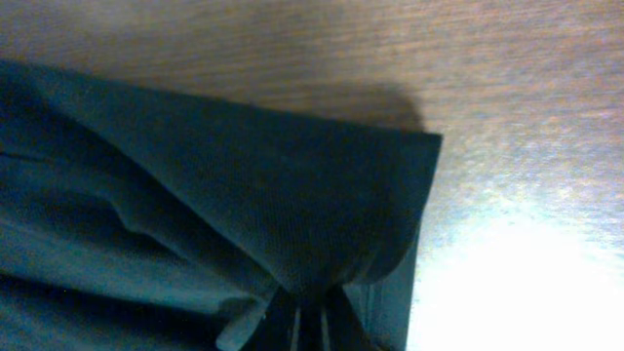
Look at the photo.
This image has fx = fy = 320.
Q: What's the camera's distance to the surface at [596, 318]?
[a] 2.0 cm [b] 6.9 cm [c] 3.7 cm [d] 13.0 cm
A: d
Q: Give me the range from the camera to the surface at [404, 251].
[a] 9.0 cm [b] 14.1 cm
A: b
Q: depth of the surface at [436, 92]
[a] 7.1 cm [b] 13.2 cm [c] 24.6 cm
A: b
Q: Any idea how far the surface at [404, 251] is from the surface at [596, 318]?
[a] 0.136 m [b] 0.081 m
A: b
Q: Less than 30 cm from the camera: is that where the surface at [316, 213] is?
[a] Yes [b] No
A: a
